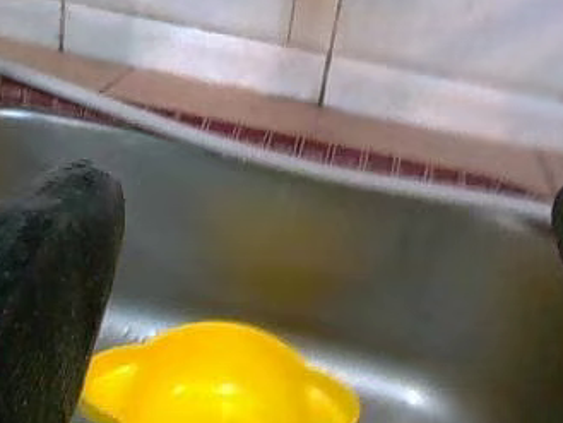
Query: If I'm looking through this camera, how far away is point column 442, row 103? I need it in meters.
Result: 0.450 m.
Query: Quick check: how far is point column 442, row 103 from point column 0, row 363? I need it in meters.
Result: 0.418 m.
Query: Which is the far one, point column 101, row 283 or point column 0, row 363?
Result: Point column 101, row 283.
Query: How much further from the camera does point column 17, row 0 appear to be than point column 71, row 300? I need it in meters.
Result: 0.387 m.
